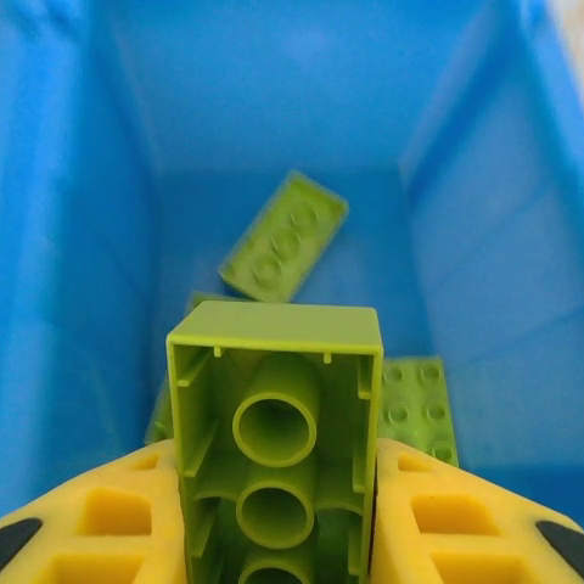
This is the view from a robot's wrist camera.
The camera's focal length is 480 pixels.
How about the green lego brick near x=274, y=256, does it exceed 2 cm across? Yep.
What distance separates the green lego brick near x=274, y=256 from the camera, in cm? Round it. 21 cm.
